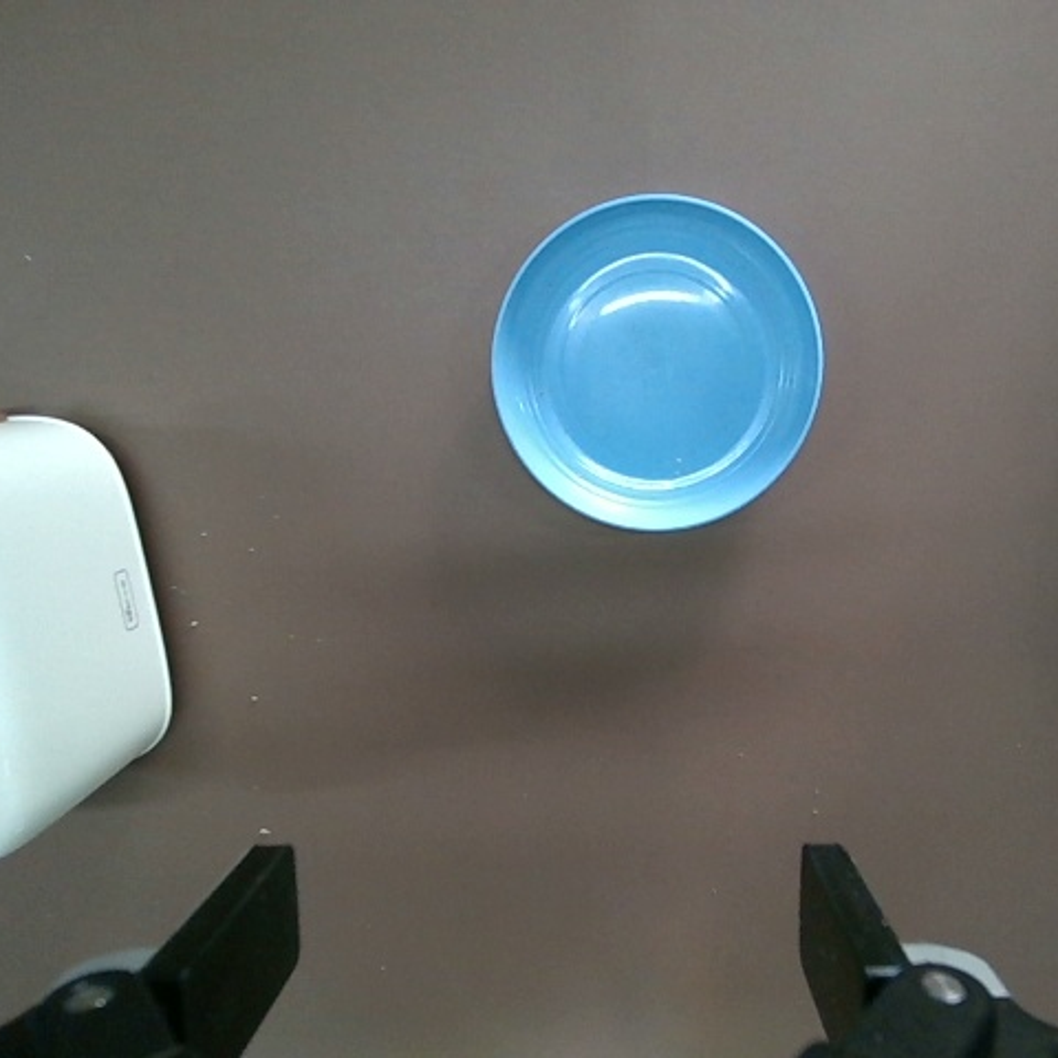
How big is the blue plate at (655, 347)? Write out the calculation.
Actual size ≈ 19.7 cm
Edges: (656, 197), (656, 530)
Size in the image = 530 − 197 = 333 px
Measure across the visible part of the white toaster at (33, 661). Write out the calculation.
Actual size ≈ 24.0 cm
Edges: (33, 417), (33, 836)
Size in the image = 836 − 417 = 419 px
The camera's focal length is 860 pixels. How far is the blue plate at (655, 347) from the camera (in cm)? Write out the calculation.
Depth = focal length × actual size / size in the image = 860 × 19.7 / 333 = 50.9 cm
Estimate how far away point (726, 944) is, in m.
0.622
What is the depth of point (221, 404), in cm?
54.2
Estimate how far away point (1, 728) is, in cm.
42.2
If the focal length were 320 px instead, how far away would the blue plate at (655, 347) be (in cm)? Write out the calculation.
Depth = focal length × actual size / size in the image = 320 × 19.7 / 333 = 18.9 cm
